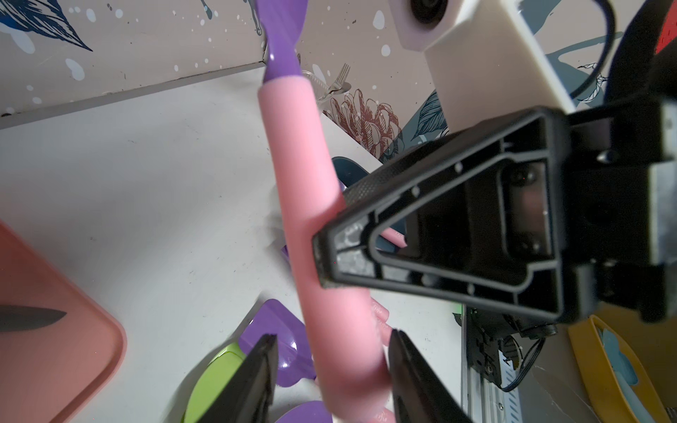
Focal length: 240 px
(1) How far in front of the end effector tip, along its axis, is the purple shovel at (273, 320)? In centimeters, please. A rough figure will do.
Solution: 13 centimeters
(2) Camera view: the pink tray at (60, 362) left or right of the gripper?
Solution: left
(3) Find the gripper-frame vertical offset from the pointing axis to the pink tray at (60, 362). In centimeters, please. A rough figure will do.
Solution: down by 12 centimeters
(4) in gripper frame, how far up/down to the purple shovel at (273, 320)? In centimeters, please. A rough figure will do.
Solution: down by 16 centimeters
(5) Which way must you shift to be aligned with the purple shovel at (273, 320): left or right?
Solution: left
